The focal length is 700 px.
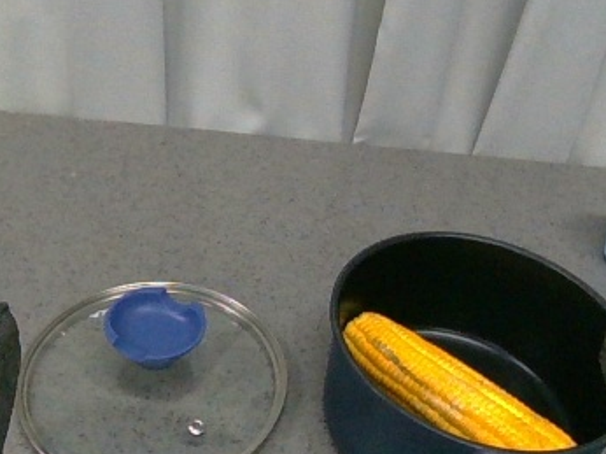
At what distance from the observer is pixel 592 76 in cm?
68.8

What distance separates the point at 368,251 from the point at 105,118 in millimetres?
398

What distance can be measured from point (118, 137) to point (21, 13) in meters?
0.152

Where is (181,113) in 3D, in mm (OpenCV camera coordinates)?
(-129, -120, 728)

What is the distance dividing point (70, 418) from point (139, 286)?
0.123 m

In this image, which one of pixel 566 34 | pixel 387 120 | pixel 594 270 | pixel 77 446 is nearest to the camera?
pixel 77 446

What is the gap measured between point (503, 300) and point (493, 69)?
31.1cm

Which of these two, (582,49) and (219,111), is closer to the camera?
(582,49)

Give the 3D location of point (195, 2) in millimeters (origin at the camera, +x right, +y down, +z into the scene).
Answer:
(-104, -216, 658)

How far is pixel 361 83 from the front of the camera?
705mm

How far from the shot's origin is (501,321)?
479 millimetres

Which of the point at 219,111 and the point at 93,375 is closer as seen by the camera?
the point at 93,375

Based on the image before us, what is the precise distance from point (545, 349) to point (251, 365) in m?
0.189

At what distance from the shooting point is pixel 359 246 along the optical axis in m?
0.592

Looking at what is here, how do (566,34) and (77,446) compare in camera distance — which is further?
(566,34)

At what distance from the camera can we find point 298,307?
0.521m

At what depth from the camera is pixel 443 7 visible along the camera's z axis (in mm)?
650

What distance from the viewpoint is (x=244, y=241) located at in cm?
58.0

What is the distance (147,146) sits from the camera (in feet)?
2.254

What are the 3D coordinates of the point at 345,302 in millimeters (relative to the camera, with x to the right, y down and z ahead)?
(25, 45, 426)

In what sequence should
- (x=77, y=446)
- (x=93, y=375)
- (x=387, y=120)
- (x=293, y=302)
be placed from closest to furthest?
(x=77, y=446), (x=93, y=375), (x=293, y=302), (x=387, y=120)

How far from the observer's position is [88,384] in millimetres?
434

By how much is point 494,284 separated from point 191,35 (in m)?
0.387
